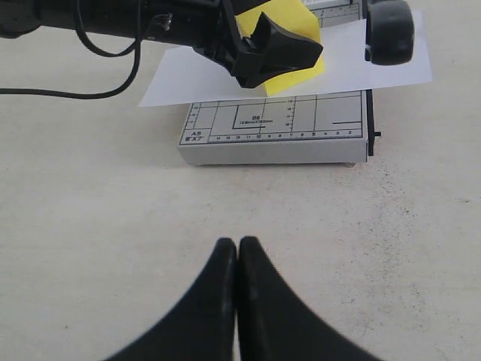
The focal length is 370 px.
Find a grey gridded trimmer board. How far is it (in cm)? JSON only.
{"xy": [310, 128], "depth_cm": 33.2}
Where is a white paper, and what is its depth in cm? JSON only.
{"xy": [188, 78], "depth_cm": 42.7}
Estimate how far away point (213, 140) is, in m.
0.36
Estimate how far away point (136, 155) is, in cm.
42.9
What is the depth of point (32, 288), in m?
0.35
